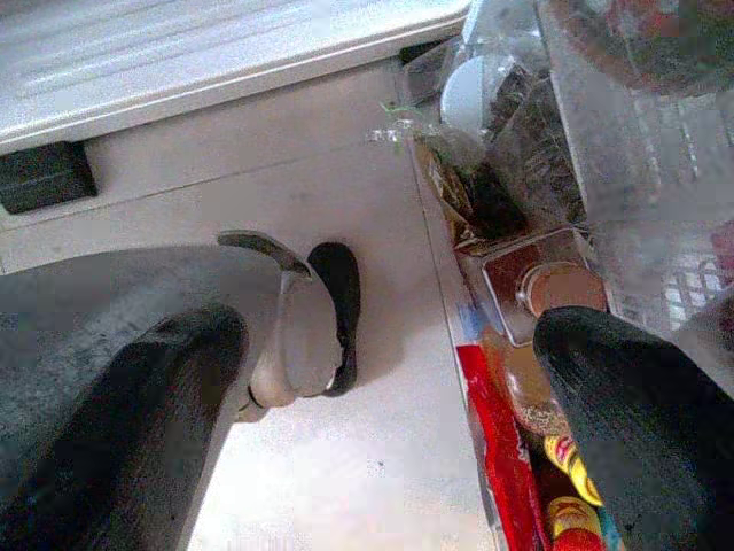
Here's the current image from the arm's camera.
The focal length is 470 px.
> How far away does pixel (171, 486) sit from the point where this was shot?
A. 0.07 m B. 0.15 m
A
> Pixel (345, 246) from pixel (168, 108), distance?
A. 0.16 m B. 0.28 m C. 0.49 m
B
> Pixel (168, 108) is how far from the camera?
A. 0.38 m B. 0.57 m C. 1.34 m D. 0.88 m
B
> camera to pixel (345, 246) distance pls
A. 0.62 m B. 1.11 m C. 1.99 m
A
